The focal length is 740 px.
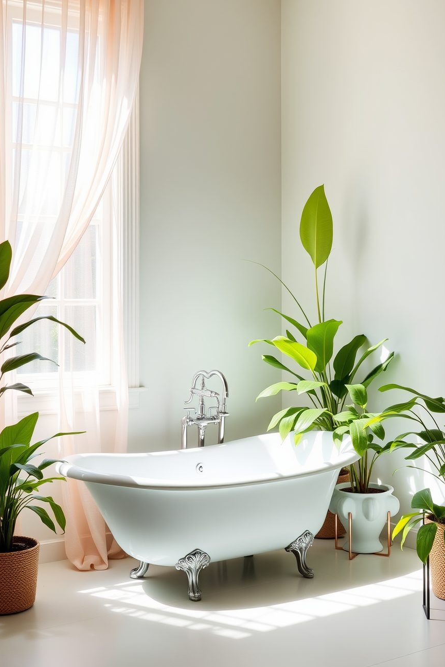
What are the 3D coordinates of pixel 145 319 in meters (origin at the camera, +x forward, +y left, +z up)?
(3.74, 0.39, 0.07)

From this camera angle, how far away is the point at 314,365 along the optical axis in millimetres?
3455

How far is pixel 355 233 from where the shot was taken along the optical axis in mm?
3796

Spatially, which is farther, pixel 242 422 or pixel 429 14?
pixel 242 422

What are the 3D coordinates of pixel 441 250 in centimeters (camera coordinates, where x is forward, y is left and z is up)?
(332, -98, 38)

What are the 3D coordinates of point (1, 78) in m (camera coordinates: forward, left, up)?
(3.11, 0.93, 1.08)

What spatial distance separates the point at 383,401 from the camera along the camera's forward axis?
12.1 feet

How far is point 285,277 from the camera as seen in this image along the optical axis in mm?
4259

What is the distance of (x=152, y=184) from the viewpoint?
147 inches

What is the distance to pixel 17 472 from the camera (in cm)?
280

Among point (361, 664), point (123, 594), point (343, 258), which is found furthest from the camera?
point (343, 258)

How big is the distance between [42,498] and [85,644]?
57 centimetres

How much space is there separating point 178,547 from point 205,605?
0.27m

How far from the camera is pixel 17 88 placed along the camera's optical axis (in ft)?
10.6

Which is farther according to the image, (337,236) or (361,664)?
(337,236)

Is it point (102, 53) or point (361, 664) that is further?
point (102, 53)

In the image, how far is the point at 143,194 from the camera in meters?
3.71

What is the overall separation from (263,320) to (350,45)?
151 cm

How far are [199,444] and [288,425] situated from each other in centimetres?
52

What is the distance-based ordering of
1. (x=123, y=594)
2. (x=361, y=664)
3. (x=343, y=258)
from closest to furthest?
(x=361, y=664)
(x=123, y=594)
(x=343, y=258)

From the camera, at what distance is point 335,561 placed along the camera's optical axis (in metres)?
3.42

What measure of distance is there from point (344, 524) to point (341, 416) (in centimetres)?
61

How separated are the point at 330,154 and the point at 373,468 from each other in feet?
5.47
